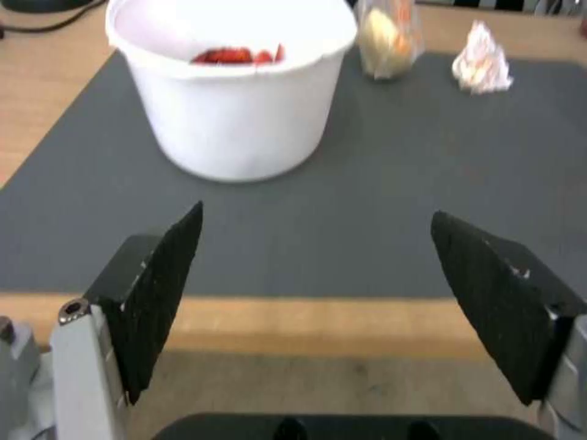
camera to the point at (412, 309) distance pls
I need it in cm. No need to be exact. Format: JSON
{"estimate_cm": 22}

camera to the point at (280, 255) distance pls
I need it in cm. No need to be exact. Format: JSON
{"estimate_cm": 24}

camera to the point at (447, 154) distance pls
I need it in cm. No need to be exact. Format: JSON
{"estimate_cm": 33}

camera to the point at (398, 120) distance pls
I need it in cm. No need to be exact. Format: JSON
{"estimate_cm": 37}

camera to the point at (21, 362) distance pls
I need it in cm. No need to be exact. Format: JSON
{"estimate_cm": 7}

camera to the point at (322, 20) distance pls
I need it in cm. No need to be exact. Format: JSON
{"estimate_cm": 32}

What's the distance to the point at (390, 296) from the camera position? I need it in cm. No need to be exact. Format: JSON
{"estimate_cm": 22}

